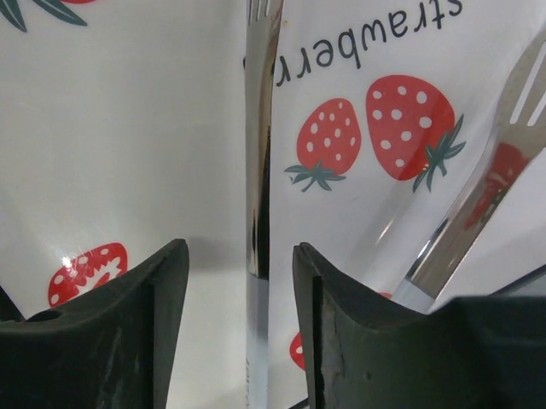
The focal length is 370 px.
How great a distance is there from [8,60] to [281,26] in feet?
0.331

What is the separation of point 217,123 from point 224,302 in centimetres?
8.6

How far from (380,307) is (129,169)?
10.9cm

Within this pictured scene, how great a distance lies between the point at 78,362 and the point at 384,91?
0.161m

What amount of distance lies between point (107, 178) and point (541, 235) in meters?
0.253

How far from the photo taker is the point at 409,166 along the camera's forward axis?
19.0cm

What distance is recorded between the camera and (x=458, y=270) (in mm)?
226

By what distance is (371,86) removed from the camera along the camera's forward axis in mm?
171

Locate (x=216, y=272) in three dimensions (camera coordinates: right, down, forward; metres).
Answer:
(-0.027, 0.032, 0.173)

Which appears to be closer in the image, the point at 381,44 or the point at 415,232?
the point at 381,44

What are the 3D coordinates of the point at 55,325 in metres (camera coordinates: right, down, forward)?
(-0.040, 0.022, 0.065)

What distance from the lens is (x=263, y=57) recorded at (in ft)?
0.477

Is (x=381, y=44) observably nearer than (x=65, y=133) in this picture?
No

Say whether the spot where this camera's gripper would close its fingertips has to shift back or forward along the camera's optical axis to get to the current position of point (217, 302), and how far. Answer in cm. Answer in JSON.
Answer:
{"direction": "forward", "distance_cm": 2.9}

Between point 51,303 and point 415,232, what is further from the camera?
point 415,232

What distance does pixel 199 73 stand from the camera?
0.475ft

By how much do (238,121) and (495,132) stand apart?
0.451 feet

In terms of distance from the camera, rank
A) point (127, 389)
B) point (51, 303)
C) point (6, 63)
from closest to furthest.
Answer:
point (127, 389)
point (6, 63)
point (51, 303)

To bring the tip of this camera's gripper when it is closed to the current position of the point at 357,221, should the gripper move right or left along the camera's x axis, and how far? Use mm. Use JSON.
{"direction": "right", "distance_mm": 56}

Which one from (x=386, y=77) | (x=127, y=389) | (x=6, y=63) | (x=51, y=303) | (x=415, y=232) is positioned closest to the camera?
(x=127, y=389)

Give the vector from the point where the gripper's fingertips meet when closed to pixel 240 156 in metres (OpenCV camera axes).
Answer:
(-0.001, -0.039, 0.012)

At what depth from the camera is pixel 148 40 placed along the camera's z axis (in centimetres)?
13.4

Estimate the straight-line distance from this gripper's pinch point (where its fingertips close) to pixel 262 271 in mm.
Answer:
13

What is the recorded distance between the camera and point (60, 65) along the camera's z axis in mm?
126

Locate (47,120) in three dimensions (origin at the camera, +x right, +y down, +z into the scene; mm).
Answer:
(-82, -30, 129)

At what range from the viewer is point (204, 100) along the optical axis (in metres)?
0.149

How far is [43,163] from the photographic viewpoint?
0.133 m
